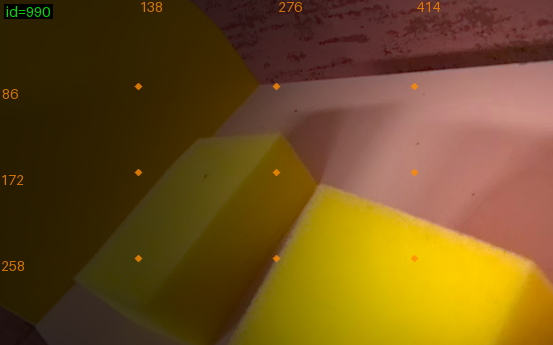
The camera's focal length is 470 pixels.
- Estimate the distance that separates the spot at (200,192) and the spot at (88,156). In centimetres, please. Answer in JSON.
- {"estimate_cm": 12.2}
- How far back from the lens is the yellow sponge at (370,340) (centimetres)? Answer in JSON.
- {"estimate_cm": 9.5}
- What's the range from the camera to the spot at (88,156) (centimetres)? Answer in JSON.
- {"estimate_cm": 31.0}
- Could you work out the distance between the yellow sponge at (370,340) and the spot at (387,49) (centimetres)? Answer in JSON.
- {"estimate_cm": 33.5}
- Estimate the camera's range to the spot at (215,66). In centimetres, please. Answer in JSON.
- {"estimate_cm": 35.0}
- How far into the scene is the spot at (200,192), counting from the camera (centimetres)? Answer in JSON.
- {"estimate_cm": 21.4}
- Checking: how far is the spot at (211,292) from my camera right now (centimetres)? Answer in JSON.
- {"estimate_cm": 18.9}
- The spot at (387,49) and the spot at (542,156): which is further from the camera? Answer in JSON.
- {"estimate": "spot at (387,49)"}
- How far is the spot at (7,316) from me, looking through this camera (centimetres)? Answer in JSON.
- {"estimate_cm": 65.5}
